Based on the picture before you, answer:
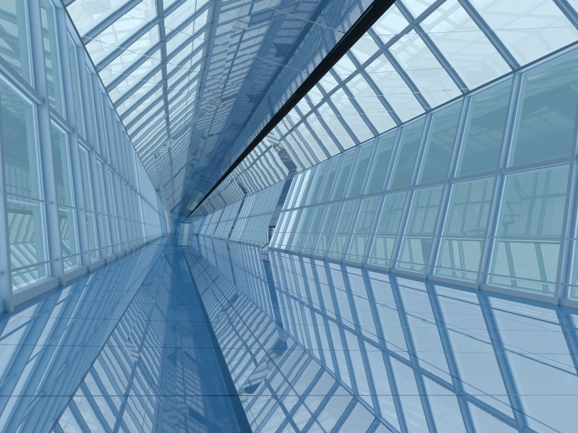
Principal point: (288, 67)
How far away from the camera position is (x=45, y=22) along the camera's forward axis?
2972cm

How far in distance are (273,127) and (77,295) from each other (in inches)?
341

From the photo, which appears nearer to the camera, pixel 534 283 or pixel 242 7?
pixel 242 7

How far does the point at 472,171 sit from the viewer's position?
129ft

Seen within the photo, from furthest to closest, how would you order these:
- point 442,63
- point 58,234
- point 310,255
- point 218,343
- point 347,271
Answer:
point 310,255, point 347,271, point 442,63, point 58,234, point 218,343

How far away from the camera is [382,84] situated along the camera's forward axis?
10.2m

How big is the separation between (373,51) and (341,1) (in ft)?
6.16

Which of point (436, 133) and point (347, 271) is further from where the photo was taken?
point (436, 133)

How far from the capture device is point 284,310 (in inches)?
192

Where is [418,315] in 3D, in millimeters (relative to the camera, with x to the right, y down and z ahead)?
(1381, 2643, 5093)

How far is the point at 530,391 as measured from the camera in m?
2.56

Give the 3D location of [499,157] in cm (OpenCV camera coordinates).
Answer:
(434, 186, 987)

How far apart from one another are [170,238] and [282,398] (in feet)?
137

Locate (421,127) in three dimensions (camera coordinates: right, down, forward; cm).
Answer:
(1107, 497, 3998)

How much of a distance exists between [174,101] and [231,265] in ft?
15.0

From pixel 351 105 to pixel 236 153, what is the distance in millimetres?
7646

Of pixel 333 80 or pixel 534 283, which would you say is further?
pixel 534 283

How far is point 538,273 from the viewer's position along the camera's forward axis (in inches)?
1528

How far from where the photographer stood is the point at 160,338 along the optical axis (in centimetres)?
327

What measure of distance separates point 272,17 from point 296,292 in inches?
152

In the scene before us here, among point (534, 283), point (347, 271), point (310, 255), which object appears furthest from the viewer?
point (534, 283)

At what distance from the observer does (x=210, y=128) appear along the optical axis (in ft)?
50.0

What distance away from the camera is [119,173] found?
15.6 m
